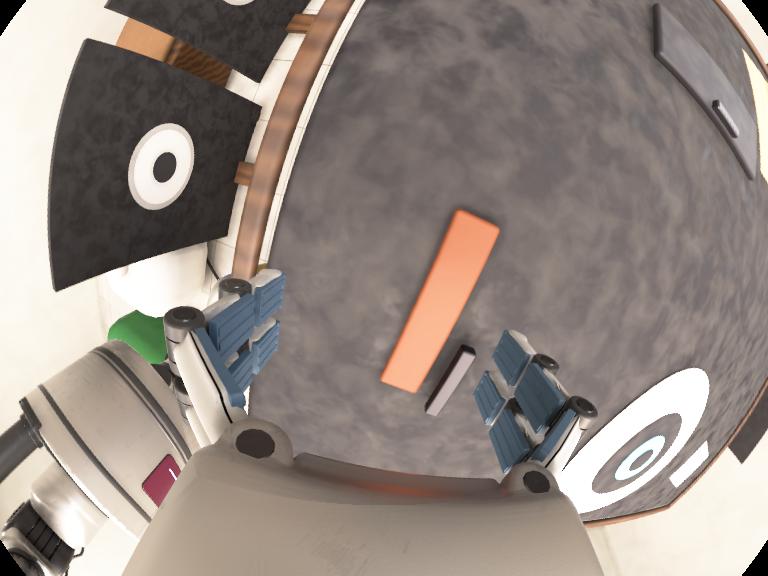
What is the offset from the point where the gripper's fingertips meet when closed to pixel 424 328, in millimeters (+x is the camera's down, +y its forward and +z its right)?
(15, 150, 42)

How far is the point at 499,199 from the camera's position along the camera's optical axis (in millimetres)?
256

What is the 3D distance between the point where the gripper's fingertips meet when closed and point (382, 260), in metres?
0.157

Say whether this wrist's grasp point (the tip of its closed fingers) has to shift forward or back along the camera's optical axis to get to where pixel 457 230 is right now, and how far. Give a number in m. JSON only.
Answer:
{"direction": "forward", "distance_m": 0.114}

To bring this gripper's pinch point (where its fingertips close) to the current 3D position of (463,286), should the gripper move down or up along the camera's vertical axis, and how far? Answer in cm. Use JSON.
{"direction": "up", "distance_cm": 3.0}

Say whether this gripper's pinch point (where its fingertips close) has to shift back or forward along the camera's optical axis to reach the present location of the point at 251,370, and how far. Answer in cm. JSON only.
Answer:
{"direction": "back", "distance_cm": 3.3}

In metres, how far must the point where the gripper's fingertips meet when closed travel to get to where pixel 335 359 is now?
0.210

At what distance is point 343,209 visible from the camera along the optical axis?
28.0cm

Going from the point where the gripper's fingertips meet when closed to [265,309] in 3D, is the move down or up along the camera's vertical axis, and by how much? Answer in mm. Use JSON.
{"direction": "up", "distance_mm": 19}

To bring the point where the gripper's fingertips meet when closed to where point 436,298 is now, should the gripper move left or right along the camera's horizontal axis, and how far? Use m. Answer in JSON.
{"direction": "right", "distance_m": 0.052}

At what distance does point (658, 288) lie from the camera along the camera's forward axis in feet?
0.821

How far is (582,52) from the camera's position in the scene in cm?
18.1

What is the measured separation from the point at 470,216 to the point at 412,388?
0.210 metres

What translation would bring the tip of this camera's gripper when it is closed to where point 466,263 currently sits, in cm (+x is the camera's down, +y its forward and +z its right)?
(-5.4, 12.3, 8.1)

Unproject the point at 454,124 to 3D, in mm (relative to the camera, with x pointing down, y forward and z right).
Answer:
(-165, 239, 71)

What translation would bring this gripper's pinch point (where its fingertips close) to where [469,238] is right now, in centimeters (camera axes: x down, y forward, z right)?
(-7.8, 11.5, 8.2)

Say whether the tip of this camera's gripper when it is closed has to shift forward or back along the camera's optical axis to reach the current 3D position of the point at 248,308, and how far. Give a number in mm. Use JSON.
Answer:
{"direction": "back", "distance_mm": 48}

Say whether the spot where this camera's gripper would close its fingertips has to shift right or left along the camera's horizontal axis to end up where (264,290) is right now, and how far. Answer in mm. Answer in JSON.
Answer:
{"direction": "left", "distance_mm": 54}

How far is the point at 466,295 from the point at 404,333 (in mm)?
79

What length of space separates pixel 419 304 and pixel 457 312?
0.042 m
